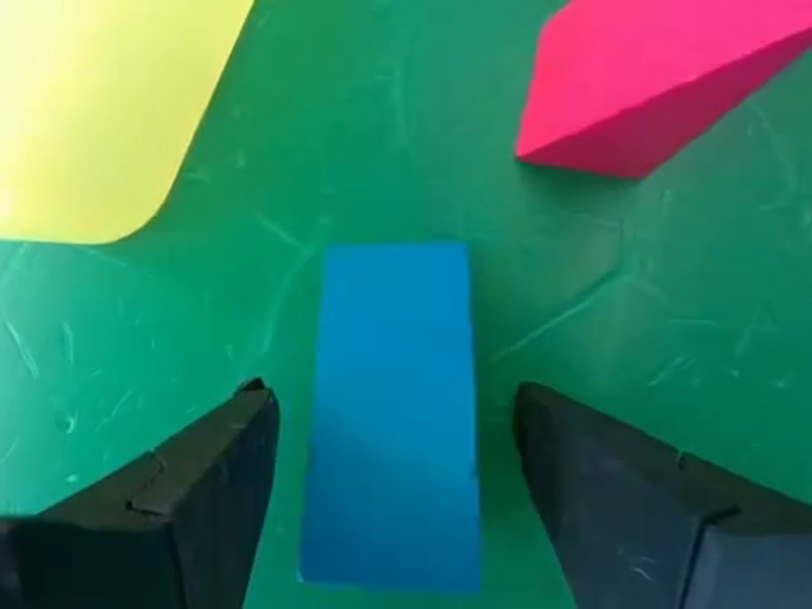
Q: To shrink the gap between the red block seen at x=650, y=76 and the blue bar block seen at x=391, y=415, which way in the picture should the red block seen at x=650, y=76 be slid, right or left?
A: left
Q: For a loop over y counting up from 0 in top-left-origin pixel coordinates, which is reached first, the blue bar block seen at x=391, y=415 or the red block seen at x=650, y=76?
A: the red block
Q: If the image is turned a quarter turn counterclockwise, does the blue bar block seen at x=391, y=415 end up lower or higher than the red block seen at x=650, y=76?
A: lower
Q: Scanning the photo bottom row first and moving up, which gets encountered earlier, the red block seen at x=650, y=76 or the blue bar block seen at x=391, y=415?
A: the blue bar block
